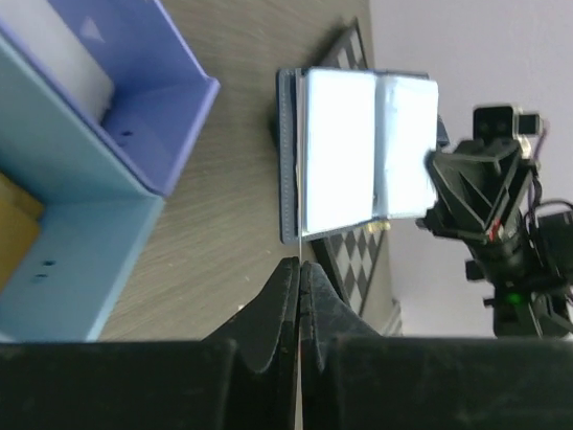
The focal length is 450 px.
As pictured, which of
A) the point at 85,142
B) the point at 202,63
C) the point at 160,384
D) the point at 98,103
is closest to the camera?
the point at 160,384

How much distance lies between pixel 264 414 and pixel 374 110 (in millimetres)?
274

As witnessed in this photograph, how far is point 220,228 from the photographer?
360mm

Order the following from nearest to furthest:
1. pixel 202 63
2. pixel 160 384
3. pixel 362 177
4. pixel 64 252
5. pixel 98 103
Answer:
pixel 160 384
pixel 64 252
pixel 98 103
pixel 362 177
pixel 202 63

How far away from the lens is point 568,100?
0.71 metres

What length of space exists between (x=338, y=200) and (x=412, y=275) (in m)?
0.63

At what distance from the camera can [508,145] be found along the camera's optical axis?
0.39 meters

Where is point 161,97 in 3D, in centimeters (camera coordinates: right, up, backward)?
(-6.5, 6.1, -23.7)

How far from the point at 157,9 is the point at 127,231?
0.330 feet

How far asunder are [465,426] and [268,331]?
0.06 m

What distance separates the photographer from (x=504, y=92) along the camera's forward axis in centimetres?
74.1

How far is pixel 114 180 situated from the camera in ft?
0.60

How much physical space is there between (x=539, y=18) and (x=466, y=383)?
2.766 feet

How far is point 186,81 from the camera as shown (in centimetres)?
23.2

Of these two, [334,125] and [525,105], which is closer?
[334,125]

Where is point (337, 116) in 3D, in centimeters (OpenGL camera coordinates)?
(3.1, 6.0, -27.2)

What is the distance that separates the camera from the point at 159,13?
203 millimetres

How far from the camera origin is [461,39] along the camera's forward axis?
753 mm

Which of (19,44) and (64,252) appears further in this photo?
(64,252)

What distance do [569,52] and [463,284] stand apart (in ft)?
1.41

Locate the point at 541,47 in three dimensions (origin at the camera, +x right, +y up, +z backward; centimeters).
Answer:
(41.3, 27.1, -70.7)

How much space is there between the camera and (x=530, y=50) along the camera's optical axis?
714 millimetres

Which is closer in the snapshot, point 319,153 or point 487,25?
point 319,153
